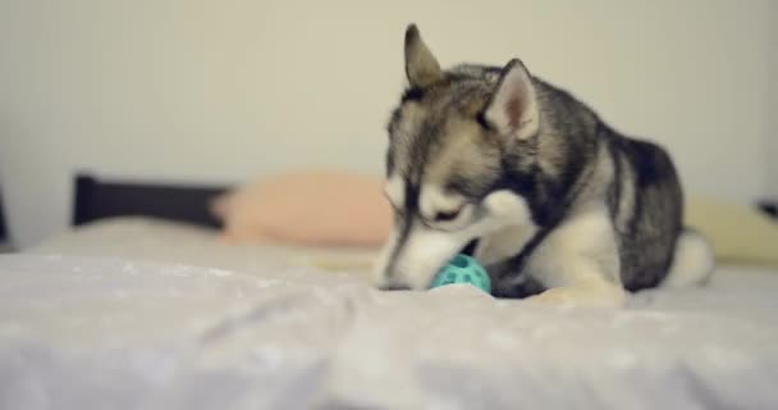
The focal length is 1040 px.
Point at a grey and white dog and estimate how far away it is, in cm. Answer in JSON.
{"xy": [526, 191], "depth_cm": 160.4}
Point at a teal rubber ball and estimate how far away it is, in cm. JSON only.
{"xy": [463, 273], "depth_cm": 159.3}
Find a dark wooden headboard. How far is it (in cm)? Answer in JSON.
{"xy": [160, 200], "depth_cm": 259.4}
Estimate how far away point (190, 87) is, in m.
2.592
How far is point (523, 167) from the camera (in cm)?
159.6
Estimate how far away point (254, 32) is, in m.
2.527
